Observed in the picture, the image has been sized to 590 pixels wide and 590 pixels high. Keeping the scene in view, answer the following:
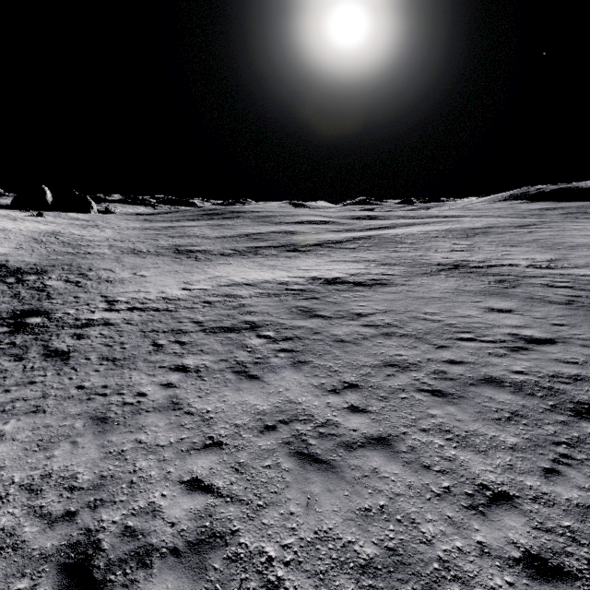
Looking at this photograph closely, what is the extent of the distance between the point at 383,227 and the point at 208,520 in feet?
184

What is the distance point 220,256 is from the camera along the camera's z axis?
34.6 meters

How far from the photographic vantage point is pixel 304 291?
1934 centimetres

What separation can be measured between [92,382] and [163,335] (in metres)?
3.80

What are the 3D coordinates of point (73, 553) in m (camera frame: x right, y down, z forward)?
(-3.67, 4.28, 4.88)

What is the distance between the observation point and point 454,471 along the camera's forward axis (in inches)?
231

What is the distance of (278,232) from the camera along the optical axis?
53.2 m

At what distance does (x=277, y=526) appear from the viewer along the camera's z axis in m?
5.09

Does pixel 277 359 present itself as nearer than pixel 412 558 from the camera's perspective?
No

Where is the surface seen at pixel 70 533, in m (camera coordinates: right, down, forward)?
(-3.95, 4.19, 5.19)

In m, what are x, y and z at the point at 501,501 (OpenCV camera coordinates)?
(3.67, 3.67, 5.23)

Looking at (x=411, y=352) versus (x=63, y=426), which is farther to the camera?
(x=411, y=352)

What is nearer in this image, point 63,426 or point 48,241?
point 63,426

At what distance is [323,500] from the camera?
18.0 feet

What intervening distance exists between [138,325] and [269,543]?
41.3 ft

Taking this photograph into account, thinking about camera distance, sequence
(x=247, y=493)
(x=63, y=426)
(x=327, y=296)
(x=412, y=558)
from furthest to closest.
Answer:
(x=327, y=296), (x=63, y=426), (x=247, y=493), (x=412, y=558)

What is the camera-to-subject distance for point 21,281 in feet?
80.4

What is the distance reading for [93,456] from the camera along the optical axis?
268 inches

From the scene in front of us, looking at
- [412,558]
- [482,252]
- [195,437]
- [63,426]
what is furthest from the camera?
[482,252]

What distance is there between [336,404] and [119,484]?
5.23 meters

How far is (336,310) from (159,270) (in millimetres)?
19733

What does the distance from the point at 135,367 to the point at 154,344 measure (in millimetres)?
1922

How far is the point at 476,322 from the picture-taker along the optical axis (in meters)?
12.3
